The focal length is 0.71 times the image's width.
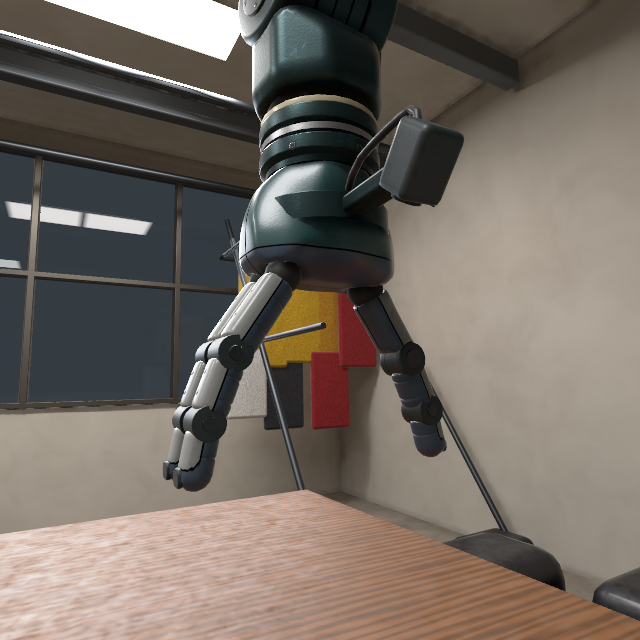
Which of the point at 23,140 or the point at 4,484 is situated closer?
the point at 4,484

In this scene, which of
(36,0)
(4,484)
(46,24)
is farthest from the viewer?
(4,484)

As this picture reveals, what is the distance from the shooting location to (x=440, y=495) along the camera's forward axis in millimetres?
3740

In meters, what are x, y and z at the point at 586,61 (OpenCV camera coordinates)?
(1.642, -1.593, 2.858)

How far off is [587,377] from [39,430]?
13.148 feet

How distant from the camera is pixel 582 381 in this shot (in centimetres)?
277.9

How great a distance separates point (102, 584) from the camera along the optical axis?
0.877 metres

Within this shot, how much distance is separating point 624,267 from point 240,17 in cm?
293.9

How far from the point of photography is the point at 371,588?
836 millimetres

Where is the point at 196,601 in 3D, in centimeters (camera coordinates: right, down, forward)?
(-21.3, 48.5, 79.9)

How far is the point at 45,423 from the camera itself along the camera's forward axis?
376.0 centimetres

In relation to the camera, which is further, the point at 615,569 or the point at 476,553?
the point at 615,569

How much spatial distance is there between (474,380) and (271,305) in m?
3.542

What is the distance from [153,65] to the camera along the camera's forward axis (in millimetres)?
3301

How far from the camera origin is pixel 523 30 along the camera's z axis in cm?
304.4

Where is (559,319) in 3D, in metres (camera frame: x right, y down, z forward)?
(1.512, -0.003, 2.927)

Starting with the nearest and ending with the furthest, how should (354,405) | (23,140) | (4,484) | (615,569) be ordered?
(615,569)
(4,484)
(23,140)
(354,405)

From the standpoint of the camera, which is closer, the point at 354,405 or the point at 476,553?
the point at 476,553

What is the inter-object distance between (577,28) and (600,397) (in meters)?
2.296

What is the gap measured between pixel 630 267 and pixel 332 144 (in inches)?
115.71

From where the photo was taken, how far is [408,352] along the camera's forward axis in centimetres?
23.3

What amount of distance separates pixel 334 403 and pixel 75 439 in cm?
220.6

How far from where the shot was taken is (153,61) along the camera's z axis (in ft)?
10.697
